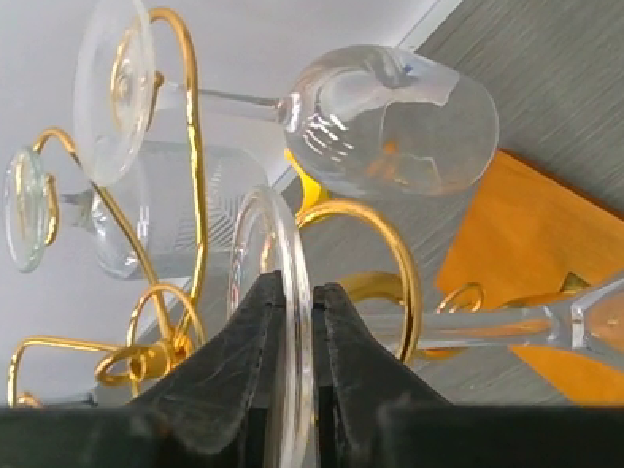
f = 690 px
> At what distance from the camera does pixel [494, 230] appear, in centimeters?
49.8cm
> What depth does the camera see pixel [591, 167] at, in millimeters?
463mm
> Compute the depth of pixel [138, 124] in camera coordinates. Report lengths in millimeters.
235mm
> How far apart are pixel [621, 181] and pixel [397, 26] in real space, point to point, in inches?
9.6in
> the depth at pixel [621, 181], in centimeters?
44.8cm
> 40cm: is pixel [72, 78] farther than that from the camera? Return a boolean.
True
